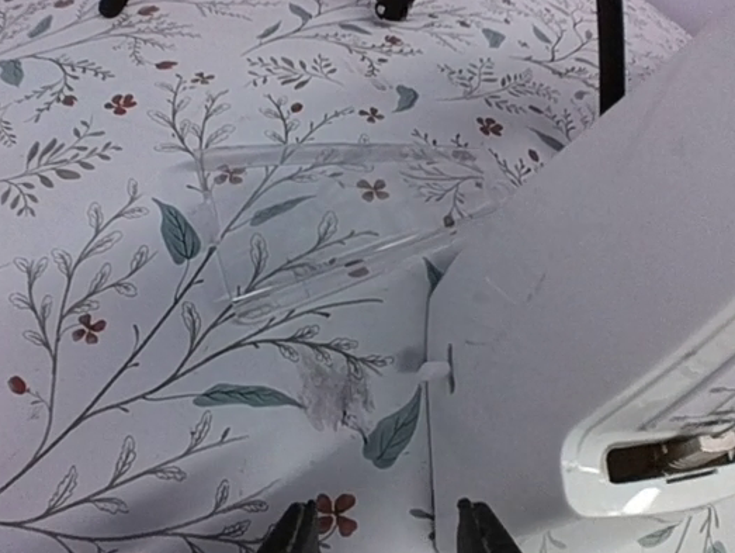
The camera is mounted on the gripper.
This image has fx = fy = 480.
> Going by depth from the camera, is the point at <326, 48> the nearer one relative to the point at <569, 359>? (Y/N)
N
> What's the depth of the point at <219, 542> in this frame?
121 millimetres
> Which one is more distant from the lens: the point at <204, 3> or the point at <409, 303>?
The point at <204, 3>
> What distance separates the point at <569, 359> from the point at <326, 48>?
241 millimetres
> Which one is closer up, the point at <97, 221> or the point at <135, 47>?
The point at <97, 221>
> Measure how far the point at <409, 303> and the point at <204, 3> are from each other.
252 millimetres
